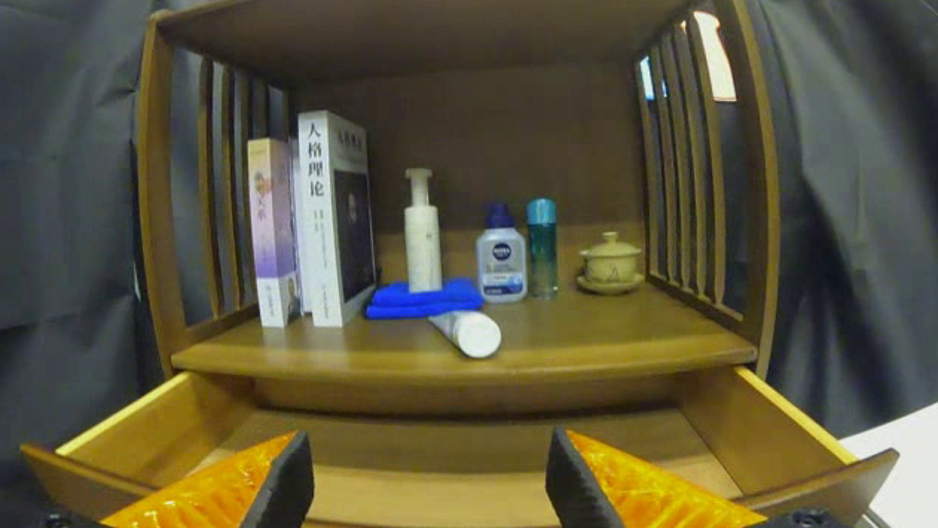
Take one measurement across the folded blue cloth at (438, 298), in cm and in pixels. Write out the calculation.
Real span ≈ 13.7 cm
Edges: (368, 302), (481, 296)
Span in pixels = √((481 − 368)² + (302 − 296)²) = 113 px
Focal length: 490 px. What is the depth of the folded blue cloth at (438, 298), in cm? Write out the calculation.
Distance from the camera = focal length × real span ÷ span in pixels = 490 × 13.7 ÷ 113 = 59.4 cm
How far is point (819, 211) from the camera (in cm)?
78.3
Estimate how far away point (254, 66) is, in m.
0.585
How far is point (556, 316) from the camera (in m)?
0.528
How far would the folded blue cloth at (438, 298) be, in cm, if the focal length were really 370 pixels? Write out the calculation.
Distance from the camera = focal length × real span ÷ span in pixels = 370 × 13.7 ÷ 113 = 44.9 cm
